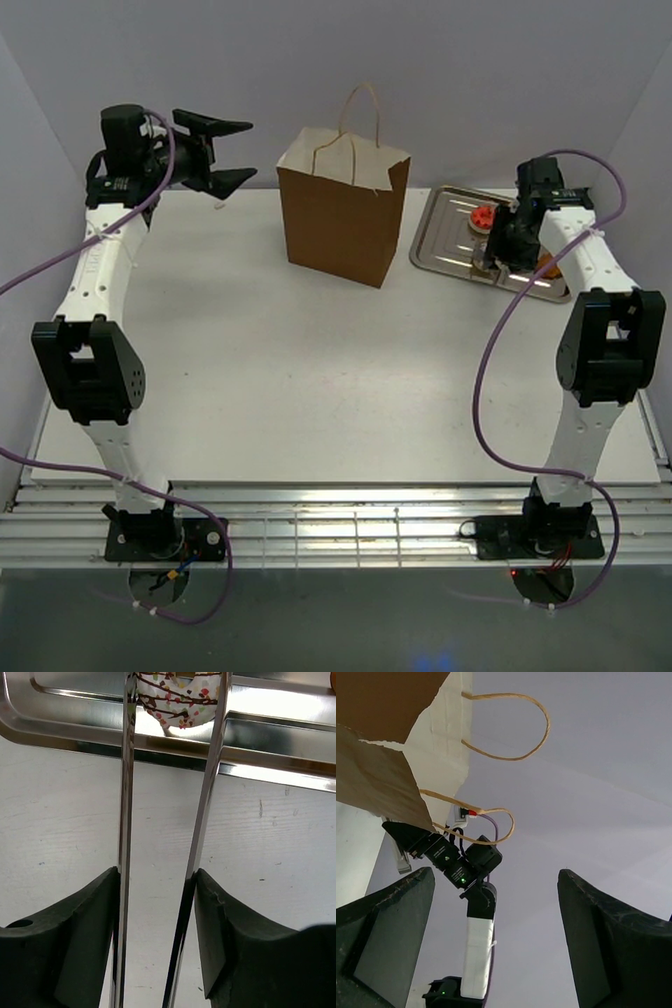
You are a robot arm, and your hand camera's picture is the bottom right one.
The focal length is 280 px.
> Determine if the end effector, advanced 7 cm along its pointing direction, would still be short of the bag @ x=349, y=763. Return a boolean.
True
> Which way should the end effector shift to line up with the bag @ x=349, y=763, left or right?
Left
